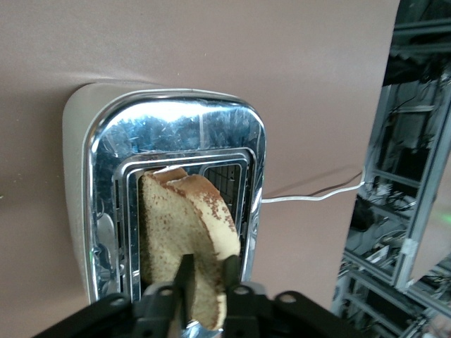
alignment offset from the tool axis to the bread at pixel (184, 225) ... left by 1cm / up by 3cm
